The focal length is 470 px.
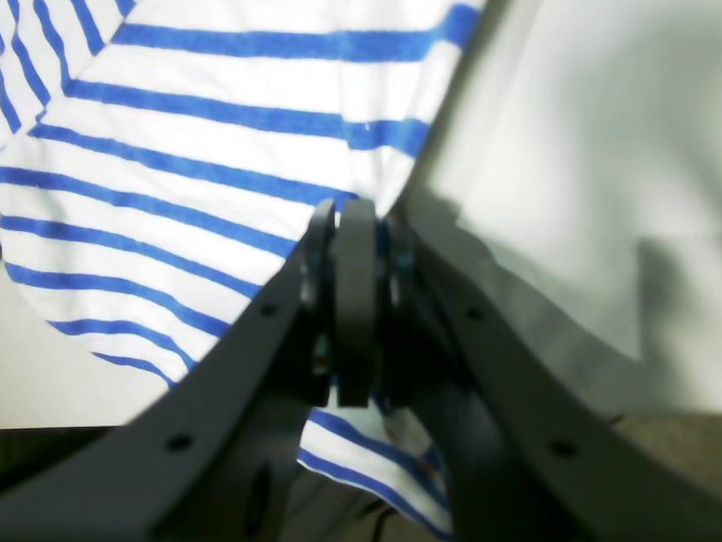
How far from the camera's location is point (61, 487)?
0.050 m

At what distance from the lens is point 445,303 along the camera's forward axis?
84 millimetres

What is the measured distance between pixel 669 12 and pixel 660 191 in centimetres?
3.1

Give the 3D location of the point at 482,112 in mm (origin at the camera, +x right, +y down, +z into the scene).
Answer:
(26, -34, 102)

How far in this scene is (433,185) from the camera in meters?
0.111

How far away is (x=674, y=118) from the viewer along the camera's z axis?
8.5 centimetres

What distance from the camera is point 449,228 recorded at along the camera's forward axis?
0.368 ft

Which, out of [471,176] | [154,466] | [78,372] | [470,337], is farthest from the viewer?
[78,372]

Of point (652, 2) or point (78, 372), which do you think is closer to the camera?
point (652, 2)

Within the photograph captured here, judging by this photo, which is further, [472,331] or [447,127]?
[447,127]

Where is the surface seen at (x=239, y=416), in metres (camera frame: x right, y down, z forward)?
(-0.016, 0.019, 0.061)

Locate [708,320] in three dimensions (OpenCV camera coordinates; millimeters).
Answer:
(69, 10, 91)

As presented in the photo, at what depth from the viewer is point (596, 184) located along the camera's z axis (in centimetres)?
9.4

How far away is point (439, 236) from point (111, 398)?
17.3cm

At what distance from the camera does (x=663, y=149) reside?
87 mm

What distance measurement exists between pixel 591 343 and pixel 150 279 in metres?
0.146

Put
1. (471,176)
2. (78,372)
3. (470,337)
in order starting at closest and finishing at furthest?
(470,337), (471,176), (78,372)

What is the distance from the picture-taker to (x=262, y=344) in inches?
2.93

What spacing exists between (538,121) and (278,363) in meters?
0.071

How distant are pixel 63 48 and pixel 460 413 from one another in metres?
0.176

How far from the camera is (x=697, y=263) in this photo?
89mm

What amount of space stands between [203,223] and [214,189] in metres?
0.013

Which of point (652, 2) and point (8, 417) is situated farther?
point (8, 417)
